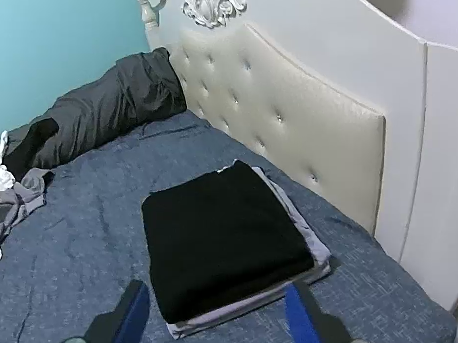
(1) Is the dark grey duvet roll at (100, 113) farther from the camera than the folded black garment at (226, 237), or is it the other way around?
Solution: The dark grey duvet roll
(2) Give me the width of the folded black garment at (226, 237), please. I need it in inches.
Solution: 8.9 inches
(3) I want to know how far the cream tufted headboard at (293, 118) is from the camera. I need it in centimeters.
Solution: 54.1 centimeters
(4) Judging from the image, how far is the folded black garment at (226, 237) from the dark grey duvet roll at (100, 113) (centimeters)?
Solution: 86.8 centimeters
